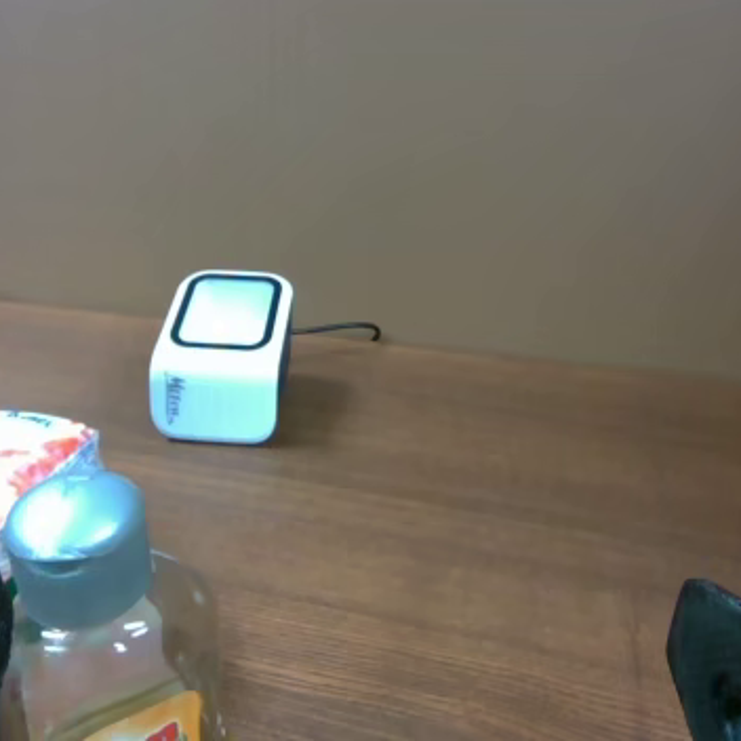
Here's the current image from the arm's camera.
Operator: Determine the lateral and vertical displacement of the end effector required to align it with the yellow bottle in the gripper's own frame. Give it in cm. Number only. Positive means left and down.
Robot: (5.4, 6.4)
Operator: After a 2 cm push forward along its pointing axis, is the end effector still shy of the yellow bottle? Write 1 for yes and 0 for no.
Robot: 1
